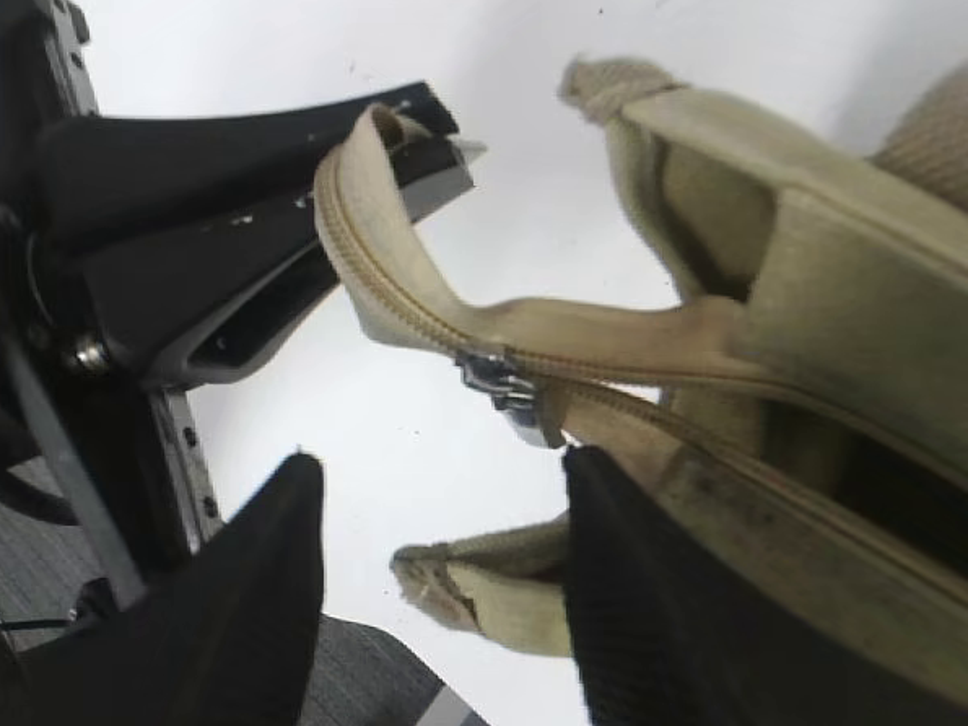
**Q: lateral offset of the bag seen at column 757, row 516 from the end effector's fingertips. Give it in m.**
right: 0.047

